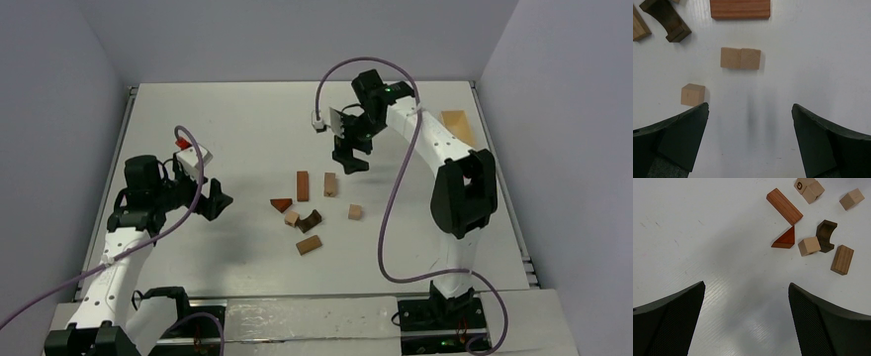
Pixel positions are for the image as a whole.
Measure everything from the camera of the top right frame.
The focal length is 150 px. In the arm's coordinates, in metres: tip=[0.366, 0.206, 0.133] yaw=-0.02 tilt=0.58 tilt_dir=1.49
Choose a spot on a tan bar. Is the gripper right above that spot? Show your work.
Tan bar: at (738, 57)
Going straight down, the gripper lands at: (749, 79)
Gap right in the picture ≈ -0.017 m
Gap up in the picture ≈ 0.042 m
Picture right, in the arm's axes = (cos(yaw), sin(yaw)) = (cos(-0.02), sin(-0.02)) = (1.000, -0.020)
Picture up, in the arm's axes = (-sin(yaw), cos(yaw)) = (0.020, 1.000)
Move = gap right * picture right + gap up * picture up = -0.017 * (1.000, -0.020) + 0.042 * (0.020, 1.000) = (-0.016, 0.042) m
Target = tip + move = (0.366, 0.206) + (-0.016, 0.042) = (0.350, 0.248) m
Distance to move = sqrt((-0.016)^2 + 0.042^2) = 0.045 m
Lined up (within 0.02 m)? 0.045 >= 0.02, so no
